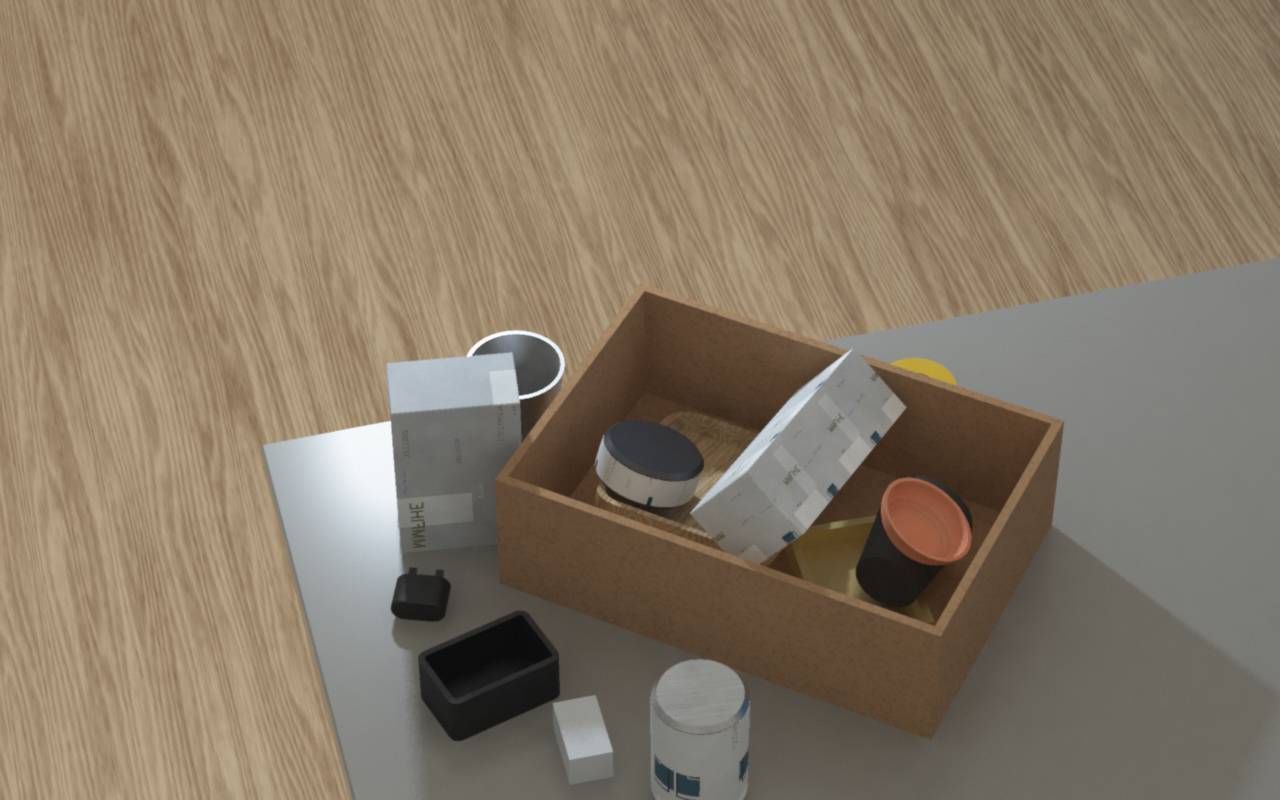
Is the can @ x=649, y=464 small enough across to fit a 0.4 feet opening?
yes
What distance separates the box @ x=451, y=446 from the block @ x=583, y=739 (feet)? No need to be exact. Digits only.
1
